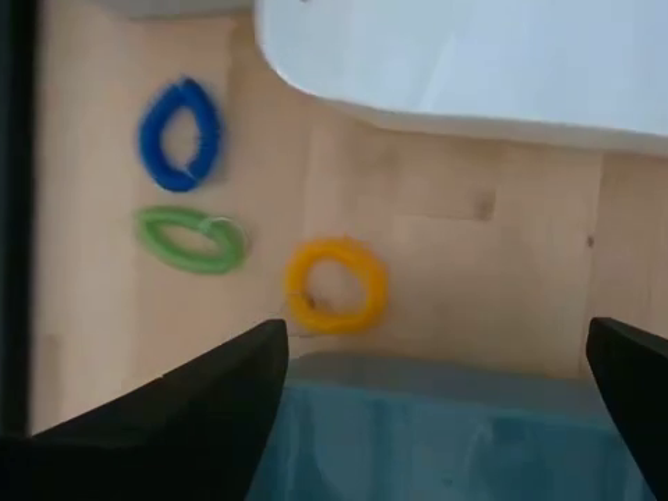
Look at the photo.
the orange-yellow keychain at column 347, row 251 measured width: 4.9 cm
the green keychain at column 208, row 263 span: 5.9 cm
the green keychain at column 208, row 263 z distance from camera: 22.5 cm
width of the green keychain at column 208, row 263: 3.1 cm
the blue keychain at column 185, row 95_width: 4.8 cm
